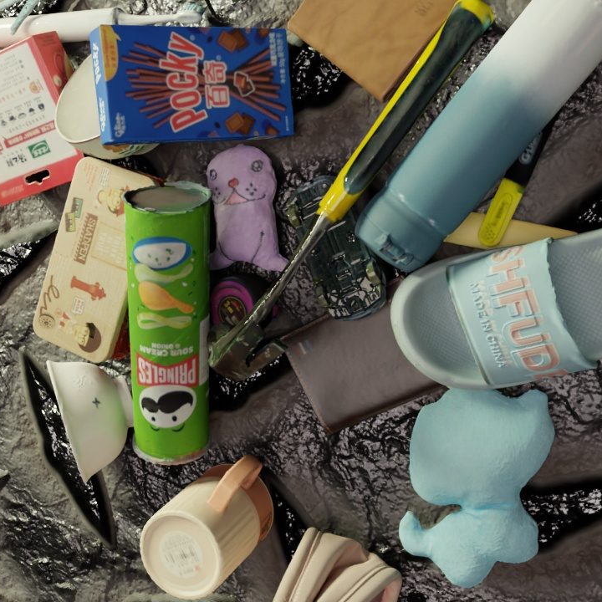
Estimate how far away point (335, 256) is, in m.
0.603
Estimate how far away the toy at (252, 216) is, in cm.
64.9
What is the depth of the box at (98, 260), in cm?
69.3
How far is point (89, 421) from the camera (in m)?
0.685
